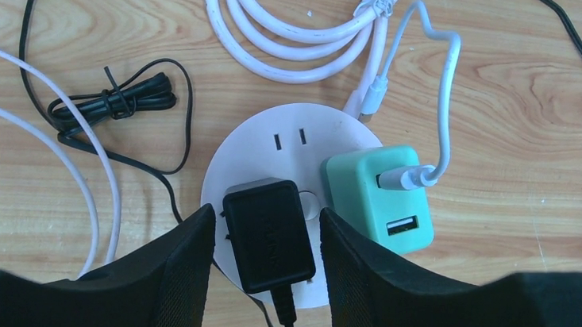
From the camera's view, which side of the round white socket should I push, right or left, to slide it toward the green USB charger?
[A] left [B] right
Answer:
A
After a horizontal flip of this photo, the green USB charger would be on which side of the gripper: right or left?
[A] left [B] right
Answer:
A
